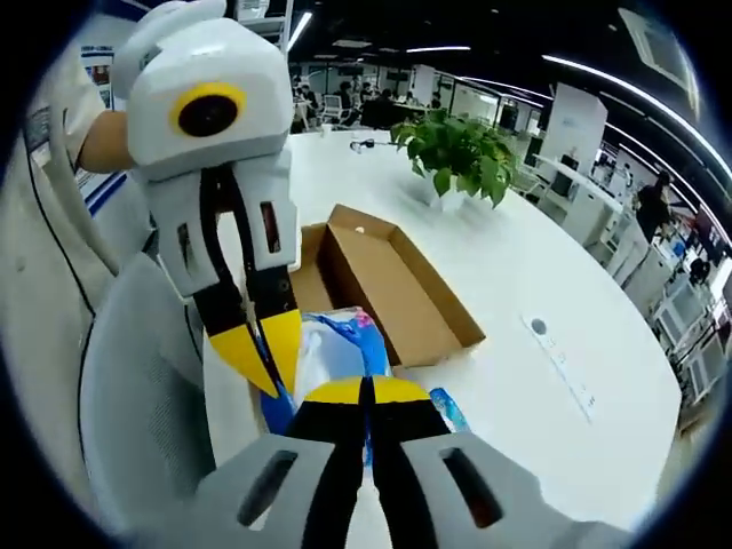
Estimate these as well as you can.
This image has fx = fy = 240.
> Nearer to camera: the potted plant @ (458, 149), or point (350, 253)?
point (350, 253)
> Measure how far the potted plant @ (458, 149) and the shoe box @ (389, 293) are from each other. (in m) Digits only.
0.412
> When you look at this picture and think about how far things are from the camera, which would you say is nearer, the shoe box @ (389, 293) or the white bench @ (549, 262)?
shoe box
